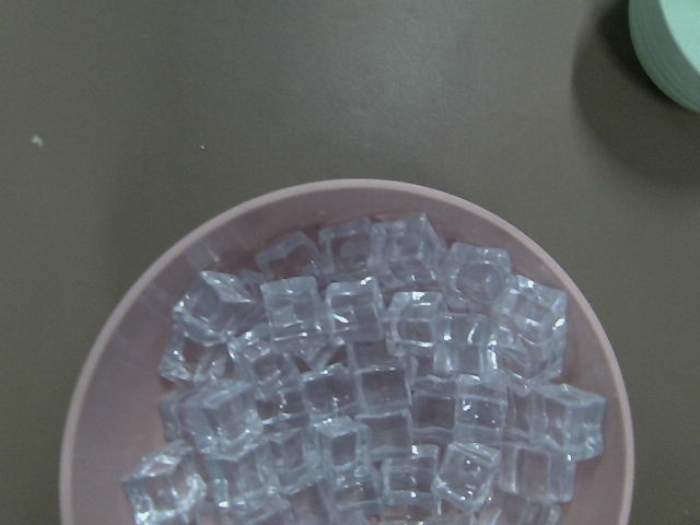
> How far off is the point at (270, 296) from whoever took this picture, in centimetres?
Approx. 21.0 cm
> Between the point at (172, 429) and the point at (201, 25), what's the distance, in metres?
Approx. 0.211 m
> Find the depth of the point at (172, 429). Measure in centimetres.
Approx. 21.5 cm
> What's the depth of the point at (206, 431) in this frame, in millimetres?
Approx. 208 mm
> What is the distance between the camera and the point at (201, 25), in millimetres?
Approx. 278 mm
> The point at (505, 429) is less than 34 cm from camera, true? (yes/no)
Yes
